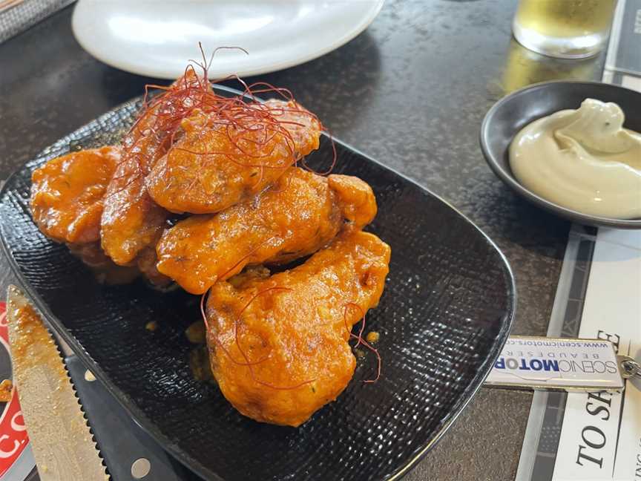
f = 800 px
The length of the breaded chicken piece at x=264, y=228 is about 8.6 cm.
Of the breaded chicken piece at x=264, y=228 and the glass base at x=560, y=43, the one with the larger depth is the glass base.
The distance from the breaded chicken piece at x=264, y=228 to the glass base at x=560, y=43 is 26.8 cm.
